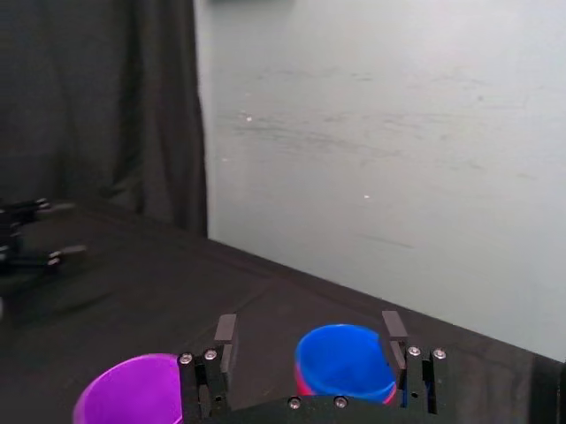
- depth at point (311, 371): 24.7 centimetres
- depth at the blue cup @ (343, 361): 25.4 centimetres
- depth at point (512, 155): 56.9 centimetres
- depth at point (393, 273): 74.5 centimetres
- depth at point (37, 258): 32.8 centimetres
- depth at point (158, 103): 84.9 centimetres
- viewer distance to point (358, 378): 24.9 centimetres
- viewer distance to point (34, 118): 69.8 centimetres
